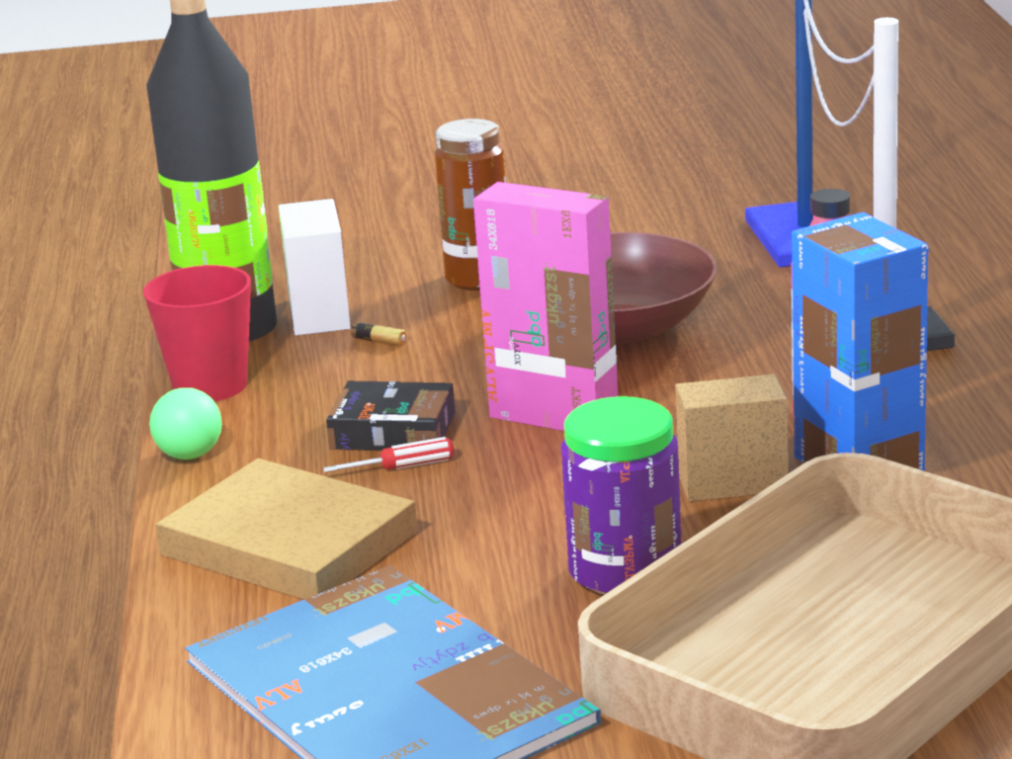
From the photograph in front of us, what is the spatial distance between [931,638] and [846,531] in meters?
0.155

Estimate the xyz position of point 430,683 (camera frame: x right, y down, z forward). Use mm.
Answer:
(-49, 198, 1493)

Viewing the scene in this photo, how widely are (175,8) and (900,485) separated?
744 millimetres

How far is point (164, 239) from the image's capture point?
7.474 feet

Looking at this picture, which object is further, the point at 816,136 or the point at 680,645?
the point at 816,136

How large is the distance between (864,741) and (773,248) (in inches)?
32.85

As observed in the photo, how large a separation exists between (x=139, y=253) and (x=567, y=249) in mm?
3103

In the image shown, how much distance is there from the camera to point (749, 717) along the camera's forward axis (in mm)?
1376

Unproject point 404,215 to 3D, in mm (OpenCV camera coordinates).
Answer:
(-102, -164, 2295)

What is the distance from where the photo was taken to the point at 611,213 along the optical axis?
2.264 m

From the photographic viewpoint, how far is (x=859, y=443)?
1.687 metres

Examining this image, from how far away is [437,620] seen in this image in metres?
1.564

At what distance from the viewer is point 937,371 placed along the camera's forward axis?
1.893 meters

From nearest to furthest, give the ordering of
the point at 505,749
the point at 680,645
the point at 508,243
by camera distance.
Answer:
the point at 505,749
the point at 680,645
the point at 508,243

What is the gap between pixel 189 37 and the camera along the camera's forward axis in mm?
1936

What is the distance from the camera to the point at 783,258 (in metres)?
2.108

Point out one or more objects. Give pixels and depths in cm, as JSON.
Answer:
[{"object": "bottle", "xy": [210, 157], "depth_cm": 195.8}, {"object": "box", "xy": [859, 340], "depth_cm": 165.2}]
